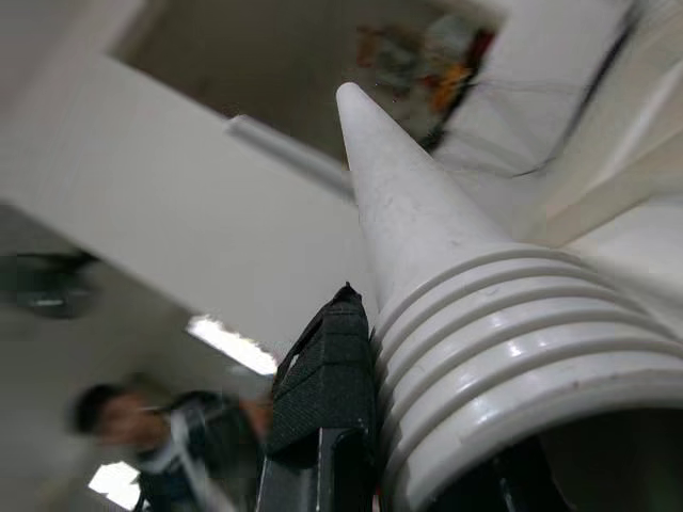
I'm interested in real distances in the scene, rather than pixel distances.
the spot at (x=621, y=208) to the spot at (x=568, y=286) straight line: 13.6 in.
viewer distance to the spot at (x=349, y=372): 2.8 in.
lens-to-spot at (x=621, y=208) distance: 14.6 in.
